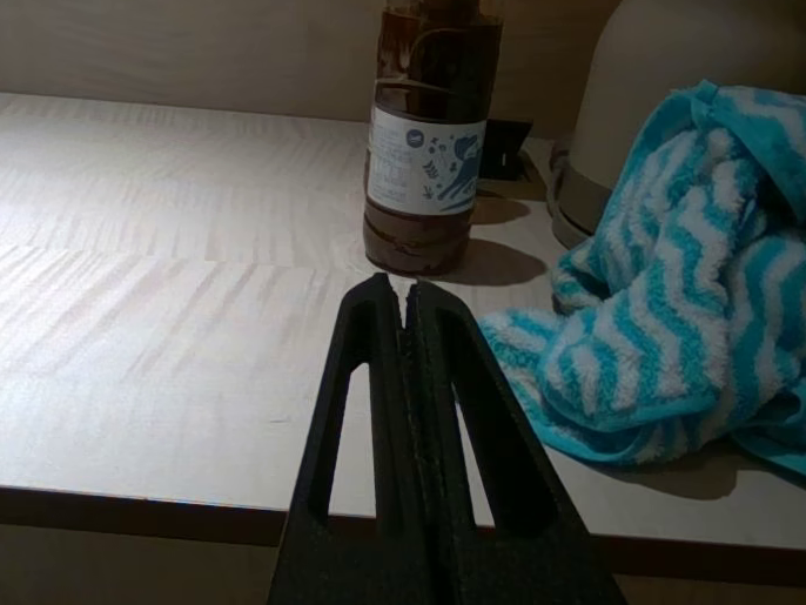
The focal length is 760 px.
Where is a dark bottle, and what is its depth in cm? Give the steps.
Pixel: (442, 15)
Edges: (376, 82), (490, 98)
Span in pixels = sqrt((490 - 376)**2 + (98 - 82)**2) = 115 px
Physical span ~ 6.2 cm
Depth = focal length * physical span / span in pixels = 760 * 6.2 / 115 = 41.0 cm
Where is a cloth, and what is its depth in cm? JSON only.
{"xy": [754, 289], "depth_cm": 31.3}
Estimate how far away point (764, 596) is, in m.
0.292
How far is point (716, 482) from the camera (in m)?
0.316
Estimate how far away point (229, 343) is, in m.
0.376
